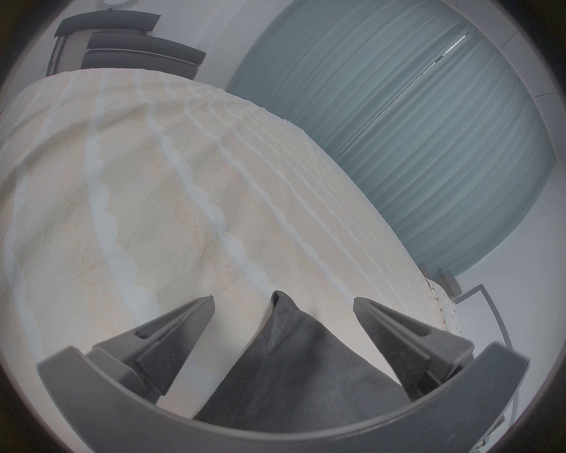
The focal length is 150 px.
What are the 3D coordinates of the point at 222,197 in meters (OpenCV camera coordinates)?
(-0.057, -0.028, 0.141)

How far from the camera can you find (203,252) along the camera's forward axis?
100mm

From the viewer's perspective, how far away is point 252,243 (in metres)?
0.13

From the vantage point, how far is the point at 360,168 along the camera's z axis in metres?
1.17

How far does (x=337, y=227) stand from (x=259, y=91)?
5.940 ft

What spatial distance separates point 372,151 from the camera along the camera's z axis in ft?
3.53

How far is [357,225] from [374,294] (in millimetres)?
199

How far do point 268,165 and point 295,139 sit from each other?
427mm

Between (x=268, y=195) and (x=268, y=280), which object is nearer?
(x=268, y=280)

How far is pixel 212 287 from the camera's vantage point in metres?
0.09

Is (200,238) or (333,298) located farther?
(333,298)

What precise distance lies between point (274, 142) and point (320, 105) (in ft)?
3.96

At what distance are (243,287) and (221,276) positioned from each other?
18mm

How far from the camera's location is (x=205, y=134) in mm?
190

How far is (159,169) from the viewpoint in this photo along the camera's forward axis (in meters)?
0.11

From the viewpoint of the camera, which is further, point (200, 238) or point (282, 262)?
point (282, 262)

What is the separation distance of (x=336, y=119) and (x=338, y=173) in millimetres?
783

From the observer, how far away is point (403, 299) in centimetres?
30.5

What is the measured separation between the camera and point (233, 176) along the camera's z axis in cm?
17.0

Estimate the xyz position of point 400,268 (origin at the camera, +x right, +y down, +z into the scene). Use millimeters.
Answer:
(427, 152, 454)

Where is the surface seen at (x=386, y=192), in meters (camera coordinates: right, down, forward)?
(0.898, -0.286, 1.133)

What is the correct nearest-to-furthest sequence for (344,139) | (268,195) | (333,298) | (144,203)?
(144,203) < (333,298) < (268,195) < (344,139)

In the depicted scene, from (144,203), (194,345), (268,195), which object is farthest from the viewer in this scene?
(268,195)
